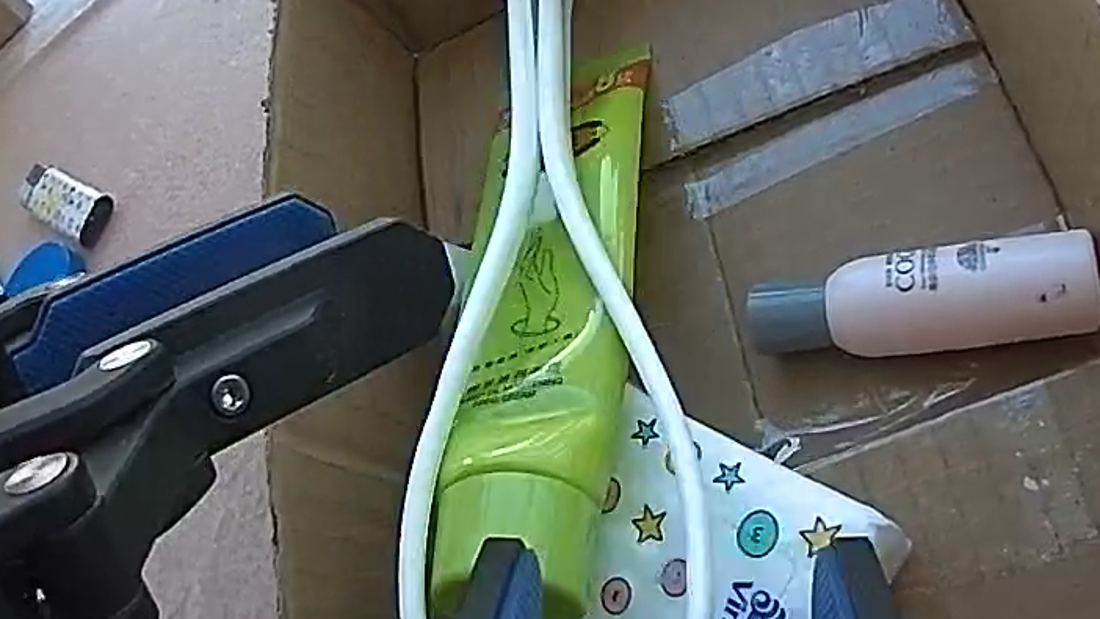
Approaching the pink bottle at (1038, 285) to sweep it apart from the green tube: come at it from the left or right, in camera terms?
Left
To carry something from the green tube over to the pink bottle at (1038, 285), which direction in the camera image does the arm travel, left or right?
Right
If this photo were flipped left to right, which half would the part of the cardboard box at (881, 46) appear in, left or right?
Left
